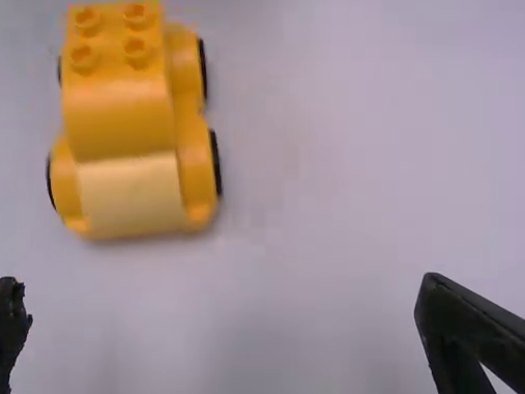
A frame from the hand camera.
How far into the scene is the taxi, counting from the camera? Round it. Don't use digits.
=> thirteen centimetres
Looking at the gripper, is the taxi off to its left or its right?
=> left
